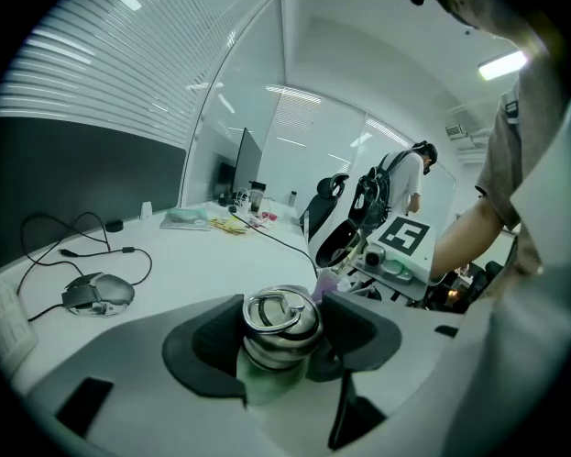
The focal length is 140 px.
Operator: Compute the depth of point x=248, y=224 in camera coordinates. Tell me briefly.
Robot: Along the camera's viewing axis, point x=248, y=224 is 60.6 cm out.
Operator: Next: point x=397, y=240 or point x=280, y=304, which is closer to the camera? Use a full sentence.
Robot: Comparing point x=397, y=240 and point x=280, y=304, the smaller distance from the camera belongs to point x=280, y=304.
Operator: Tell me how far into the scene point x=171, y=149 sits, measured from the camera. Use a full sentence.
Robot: The distance from the camera to point x=171, y=149 comes out to 36.5 cm.
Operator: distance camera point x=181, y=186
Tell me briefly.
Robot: Along the camera's viewing axis, point x=181, y=186 is 52.1 cm out.
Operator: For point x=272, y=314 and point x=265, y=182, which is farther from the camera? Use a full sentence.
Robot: Of the pair point x=272, y=314 and point x=265, y=182, the one farther out is point x=265, y=182.
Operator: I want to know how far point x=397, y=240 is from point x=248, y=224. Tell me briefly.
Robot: Point x=397, y=240 and point x=248, y=224 are 55.1 cm apart.
